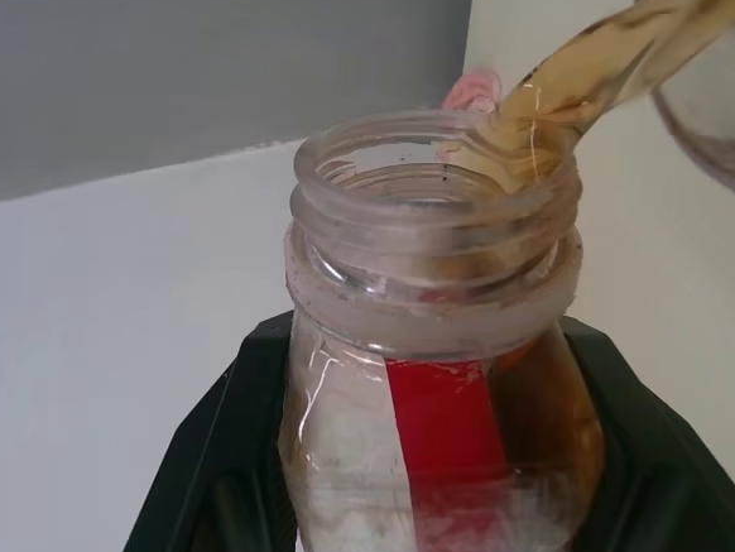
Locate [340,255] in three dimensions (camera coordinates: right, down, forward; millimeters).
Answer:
(-3, -2, 64)

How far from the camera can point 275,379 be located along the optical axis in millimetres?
71

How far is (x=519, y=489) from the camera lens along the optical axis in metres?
0.060

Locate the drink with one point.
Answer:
(599,62)

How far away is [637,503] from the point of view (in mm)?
60

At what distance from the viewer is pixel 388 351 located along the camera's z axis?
0.211 feet

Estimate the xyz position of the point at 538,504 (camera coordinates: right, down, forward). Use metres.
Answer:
(0.021, 0.028, 0.061)

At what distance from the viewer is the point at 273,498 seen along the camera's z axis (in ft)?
0.211

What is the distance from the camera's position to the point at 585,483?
62 mm

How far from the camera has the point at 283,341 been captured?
0.253 ft

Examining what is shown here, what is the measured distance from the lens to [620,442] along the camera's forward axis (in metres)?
0.061

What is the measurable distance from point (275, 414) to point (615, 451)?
0.142 feet

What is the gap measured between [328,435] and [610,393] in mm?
37

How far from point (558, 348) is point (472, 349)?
0.014 metres
